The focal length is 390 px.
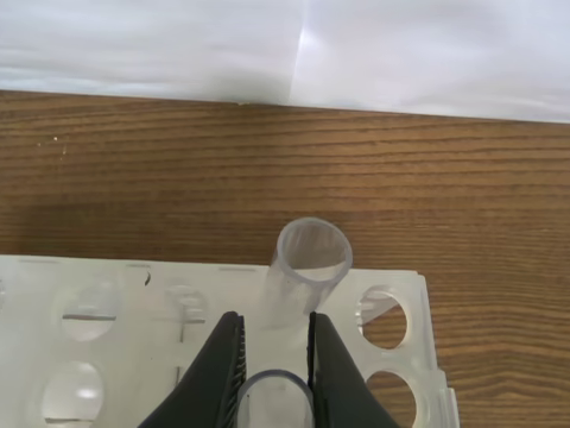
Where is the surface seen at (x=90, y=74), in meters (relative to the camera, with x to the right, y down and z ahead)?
(-0.123, -0.088, 0.243)

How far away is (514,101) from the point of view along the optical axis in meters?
0.267

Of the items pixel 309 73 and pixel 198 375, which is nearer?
pixel 198 375

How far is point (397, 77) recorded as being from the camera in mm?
248

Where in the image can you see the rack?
(76, 333)

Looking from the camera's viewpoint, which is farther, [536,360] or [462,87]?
[462,87]

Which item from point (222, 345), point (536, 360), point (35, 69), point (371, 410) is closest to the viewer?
point (371, 410)

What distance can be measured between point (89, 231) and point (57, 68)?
108 millimetres

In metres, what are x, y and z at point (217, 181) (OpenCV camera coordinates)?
(-0.041, -0.020, 0.238)

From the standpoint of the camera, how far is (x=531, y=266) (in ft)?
0.772

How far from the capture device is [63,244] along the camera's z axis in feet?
0.696

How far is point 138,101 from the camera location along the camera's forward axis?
259 mm

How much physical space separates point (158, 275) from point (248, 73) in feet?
0.534

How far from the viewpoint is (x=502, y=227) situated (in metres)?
0.245

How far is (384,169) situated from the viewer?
256mm

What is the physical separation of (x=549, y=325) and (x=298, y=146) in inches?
7.07

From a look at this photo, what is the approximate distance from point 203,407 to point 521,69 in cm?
26.9

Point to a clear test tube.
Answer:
(278,390)

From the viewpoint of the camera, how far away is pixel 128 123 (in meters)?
0.251
